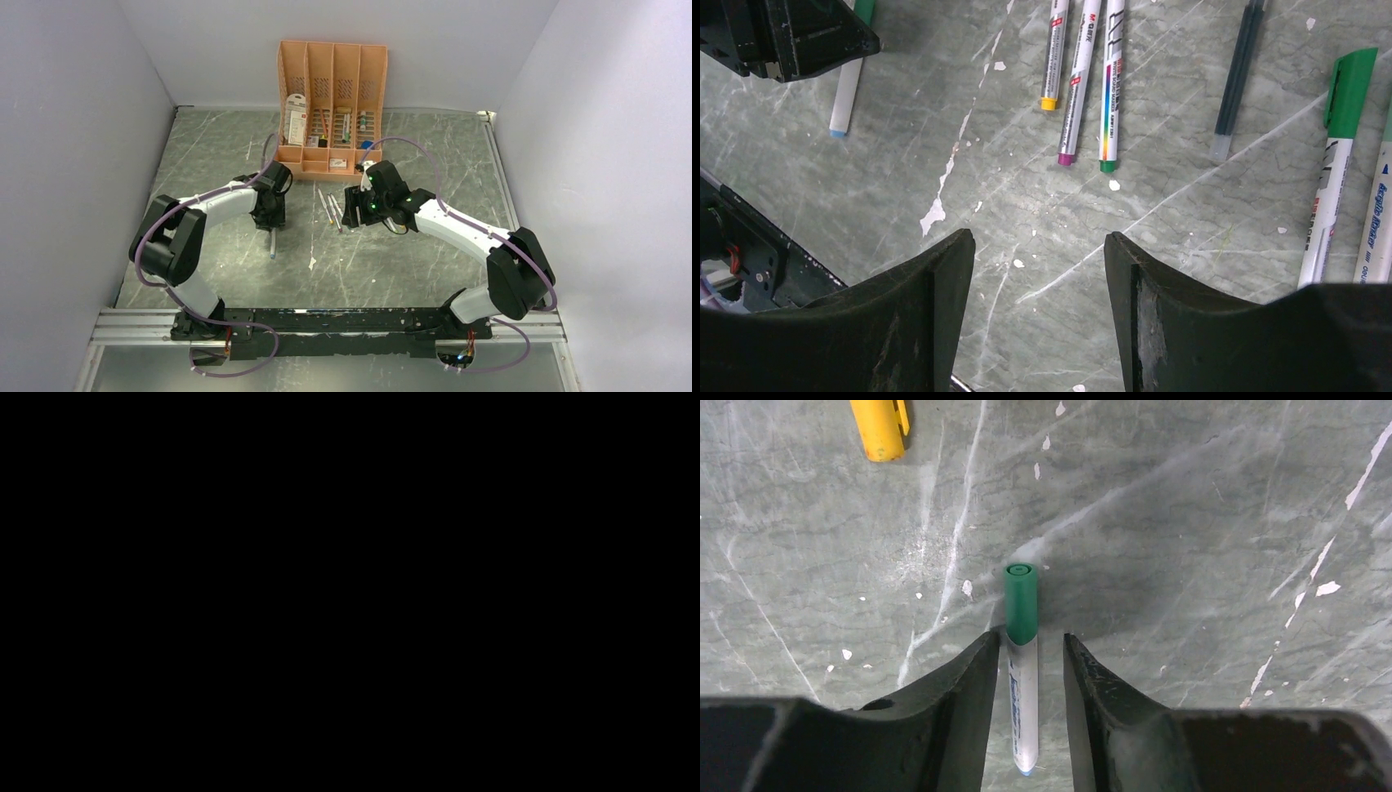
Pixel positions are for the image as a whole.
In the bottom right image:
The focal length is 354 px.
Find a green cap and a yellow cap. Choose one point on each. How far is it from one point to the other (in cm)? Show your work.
Green cap: pixel (1021, 603), depth ≈ 13.3 cm
Yellow cap: pixel (880, 428), depth ≈ 9.9 cm
Offset across the image ≈ 6.3 cm
Depth offset = 13.3 − 9.9 = 3.4 cm
Straight-line distance = √(offset across the image² + depth offset²) = √(6.3² + 3.4²) = 7.2 cm
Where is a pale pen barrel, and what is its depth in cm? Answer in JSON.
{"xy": [1023, 710], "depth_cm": 16.2}
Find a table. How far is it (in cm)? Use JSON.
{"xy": [1206, 523], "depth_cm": 12.6}
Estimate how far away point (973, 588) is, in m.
0.139
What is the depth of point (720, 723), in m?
0.033
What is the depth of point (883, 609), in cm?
14.4
